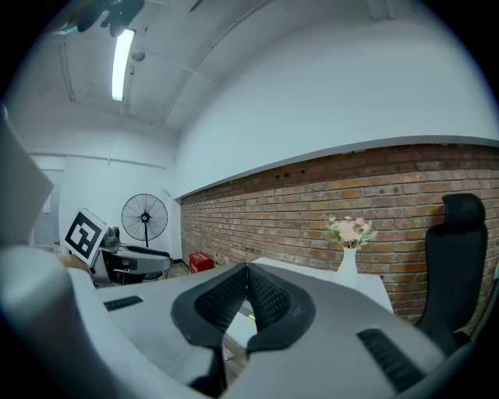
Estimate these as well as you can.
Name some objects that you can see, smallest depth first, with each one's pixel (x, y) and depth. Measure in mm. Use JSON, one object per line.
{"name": "white vase", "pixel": [346, 274], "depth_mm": 356}
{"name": "pink flower bouquet", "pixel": [350, 233], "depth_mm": 374}
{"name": "red box", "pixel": [199, 262], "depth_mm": 1213}

